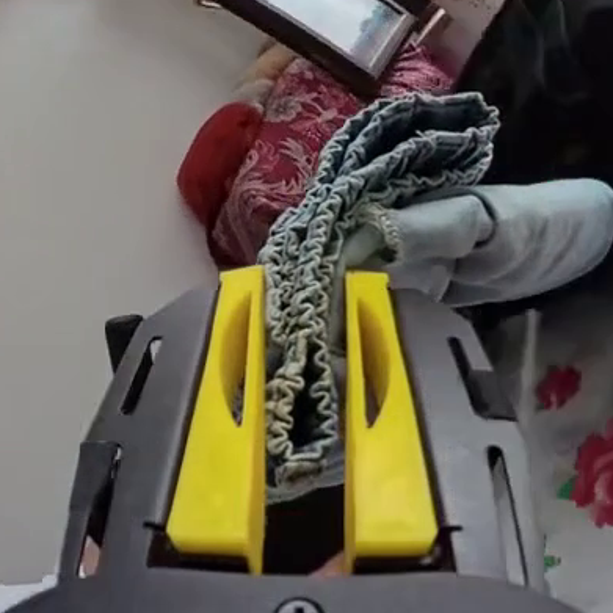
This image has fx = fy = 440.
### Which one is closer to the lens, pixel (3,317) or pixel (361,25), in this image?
pixel (3,317)

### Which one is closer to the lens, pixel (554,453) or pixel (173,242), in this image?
pixel (554,453)

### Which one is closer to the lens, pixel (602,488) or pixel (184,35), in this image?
pixel (602,488)

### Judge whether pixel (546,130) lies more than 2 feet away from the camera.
no

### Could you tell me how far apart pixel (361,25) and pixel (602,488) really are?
5.5 feet

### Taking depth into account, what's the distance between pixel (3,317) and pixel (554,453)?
5.2 feet

